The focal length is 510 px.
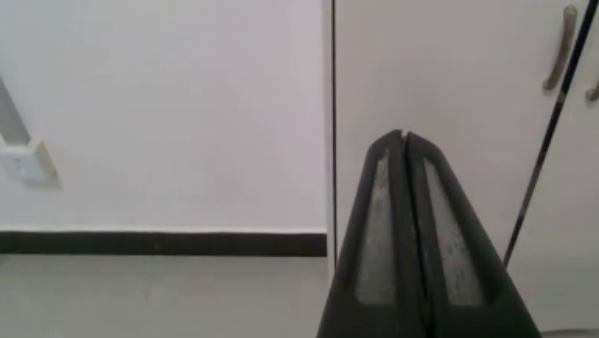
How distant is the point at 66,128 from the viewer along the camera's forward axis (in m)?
0.960

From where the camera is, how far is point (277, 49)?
81.7 centimetres

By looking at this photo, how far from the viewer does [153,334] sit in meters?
1.027

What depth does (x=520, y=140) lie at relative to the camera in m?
0.562

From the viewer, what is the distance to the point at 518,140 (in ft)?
1.844

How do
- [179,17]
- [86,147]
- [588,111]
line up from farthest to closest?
[86,147]
[179,17]
[588,111]

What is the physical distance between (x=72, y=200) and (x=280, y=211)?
413 mm

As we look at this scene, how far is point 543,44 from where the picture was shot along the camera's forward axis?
482mm

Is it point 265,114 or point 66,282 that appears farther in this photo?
point 66,282

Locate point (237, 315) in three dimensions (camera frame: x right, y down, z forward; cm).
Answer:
(-12.1, 29.2, 104.3)

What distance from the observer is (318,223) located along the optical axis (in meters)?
1.080

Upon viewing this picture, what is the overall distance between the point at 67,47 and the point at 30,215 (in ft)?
1.418

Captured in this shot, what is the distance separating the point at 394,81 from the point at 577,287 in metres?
0.483

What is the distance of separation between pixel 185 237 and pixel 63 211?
248 millimetres

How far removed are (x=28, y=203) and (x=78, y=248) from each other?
139 mm

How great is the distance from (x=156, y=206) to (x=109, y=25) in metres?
0.388

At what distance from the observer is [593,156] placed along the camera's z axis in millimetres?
573

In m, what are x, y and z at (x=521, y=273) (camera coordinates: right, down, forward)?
(0.326, 0.153, 0.718)

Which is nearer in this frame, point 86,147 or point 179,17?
point 179,17

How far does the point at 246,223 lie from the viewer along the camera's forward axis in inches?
43.04

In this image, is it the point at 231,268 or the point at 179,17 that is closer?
the point at 179,17

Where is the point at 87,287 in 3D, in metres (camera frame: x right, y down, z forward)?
(-0.434, 0.245, 1.119)

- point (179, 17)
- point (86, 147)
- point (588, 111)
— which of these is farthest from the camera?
point (86, 147)
